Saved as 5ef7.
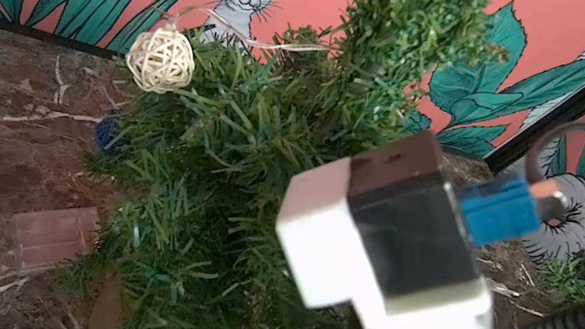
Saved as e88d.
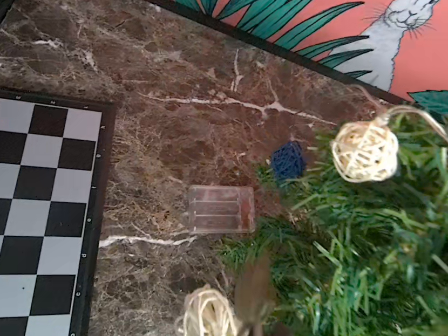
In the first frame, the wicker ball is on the left.
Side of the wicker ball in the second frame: right.
